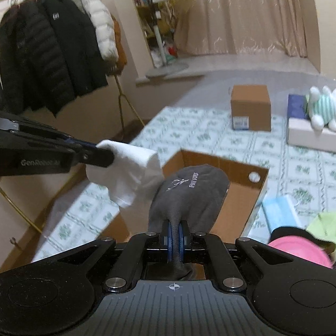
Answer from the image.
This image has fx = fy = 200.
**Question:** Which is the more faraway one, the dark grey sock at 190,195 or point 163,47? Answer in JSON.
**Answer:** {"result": "point 163,47"}

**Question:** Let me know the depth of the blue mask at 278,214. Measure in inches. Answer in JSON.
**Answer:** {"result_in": 13.1}

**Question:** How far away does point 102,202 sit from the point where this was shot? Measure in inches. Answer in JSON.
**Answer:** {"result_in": 19.4}

